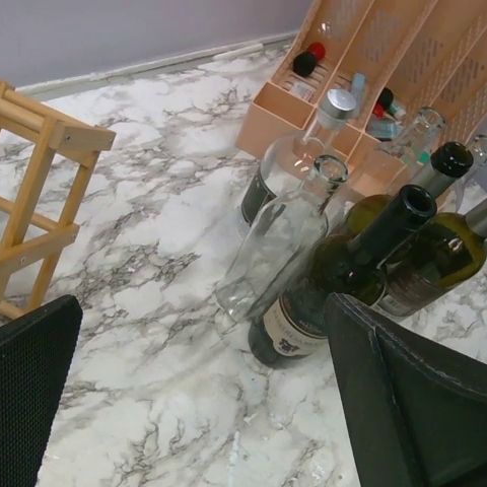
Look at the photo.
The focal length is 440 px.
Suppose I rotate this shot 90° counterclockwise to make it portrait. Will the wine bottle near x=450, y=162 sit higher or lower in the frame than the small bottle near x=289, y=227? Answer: Higher
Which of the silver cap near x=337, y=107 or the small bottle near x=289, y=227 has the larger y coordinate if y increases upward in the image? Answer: The silver cap
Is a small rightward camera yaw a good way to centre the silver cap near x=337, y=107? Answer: Yes
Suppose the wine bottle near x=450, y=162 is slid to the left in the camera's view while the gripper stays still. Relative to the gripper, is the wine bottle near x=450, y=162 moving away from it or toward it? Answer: Toward it
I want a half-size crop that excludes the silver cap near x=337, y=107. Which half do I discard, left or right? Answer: Right
